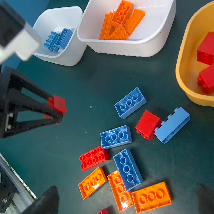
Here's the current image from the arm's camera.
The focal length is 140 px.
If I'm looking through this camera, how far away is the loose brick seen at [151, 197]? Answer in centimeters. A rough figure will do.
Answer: The depth is 24 cm.
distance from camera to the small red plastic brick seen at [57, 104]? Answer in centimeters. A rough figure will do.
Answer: It's about 22 cm away.
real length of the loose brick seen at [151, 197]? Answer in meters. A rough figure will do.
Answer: I'd put the loose brick seen at [151, 197] at 0.07 m.
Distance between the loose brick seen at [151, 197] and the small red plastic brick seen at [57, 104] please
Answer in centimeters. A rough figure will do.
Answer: Approximately 22 cm.
